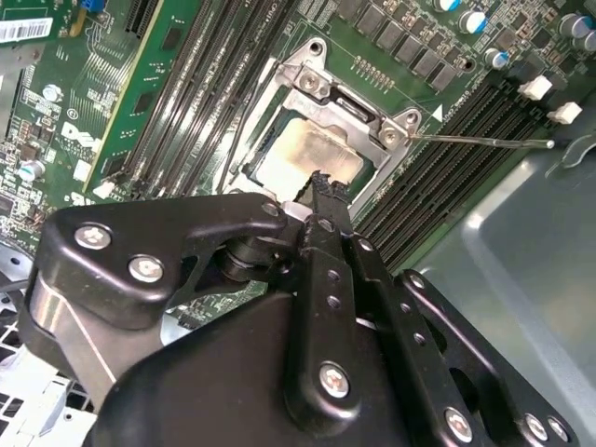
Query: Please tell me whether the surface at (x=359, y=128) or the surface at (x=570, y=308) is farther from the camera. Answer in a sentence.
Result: The surface at (x=359, y=128) is the farther one.
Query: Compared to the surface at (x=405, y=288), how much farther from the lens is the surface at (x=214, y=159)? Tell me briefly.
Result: 0.074 m behind.
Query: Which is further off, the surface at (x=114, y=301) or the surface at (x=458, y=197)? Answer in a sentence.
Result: The surface at (x=458, y=197) is farther.
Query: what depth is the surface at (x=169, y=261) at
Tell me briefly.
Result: Close to 0.074 m.
